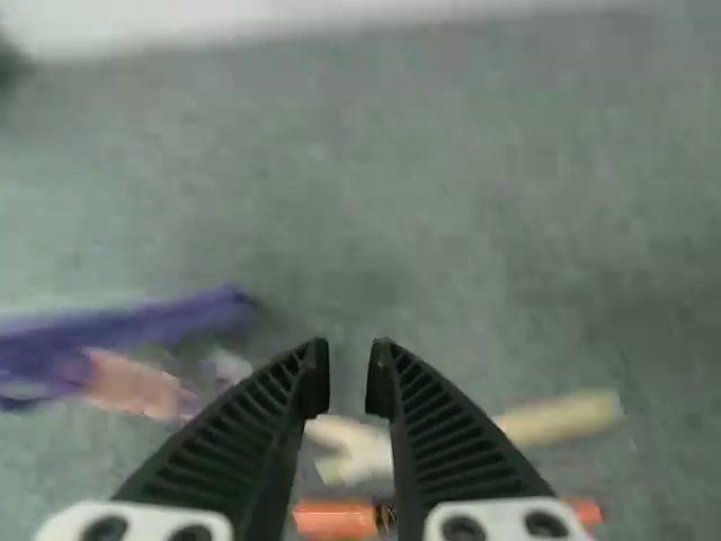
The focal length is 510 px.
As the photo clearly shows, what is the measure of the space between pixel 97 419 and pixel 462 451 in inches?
11.16

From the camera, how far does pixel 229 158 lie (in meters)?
0.365

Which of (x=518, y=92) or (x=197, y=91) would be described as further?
(x=197, y=91)

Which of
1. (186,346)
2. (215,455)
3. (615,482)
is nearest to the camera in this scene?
(215,455)

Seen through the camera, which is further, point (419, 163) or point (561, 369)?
point (419, 163)

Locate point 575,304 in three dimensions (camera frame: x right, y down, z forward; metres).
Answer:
(0.107, 0.018, 0.266)

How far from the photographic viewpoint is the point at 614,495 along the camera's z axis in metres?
0.229

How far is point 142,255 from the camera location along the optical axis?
0.347 m

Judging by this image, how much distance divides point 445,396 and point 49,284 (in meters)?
0.345

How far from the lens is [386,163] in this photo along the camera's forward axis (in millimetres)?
332

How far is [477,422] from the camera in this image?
98 mm

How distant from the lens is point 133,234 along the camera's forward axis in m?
0.356

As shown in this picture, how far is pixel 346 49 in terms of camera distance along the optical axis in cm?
38.6

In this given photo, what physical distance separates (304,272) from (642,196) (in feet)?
0.650

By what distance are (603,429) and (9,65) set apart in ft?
1.850

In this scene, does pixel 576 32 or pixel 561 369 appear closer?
pixel 561 369

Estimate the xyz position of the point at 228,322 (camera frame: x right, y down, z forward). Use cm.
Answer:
(-8.6, 3.1, 30.7)

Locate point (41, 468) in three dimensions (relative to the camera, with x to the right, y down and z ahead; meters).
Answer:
(-0.195, 0.117, 0.300)

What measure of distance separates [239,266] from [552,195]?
19.6 centimetres

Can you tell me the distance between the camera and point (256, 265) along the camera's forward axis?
322mm

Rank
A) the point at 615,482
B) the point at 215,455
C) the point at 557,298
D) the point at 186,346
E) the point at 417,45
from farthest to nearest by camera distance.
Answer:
the point at 417,45 > the point at 186,346 > the point at 557,298 > the point at 615,482 > the point at 215,455

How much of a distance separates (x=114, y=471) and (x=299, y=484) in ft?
0.365

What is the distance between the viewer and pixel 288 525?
0.255 meters
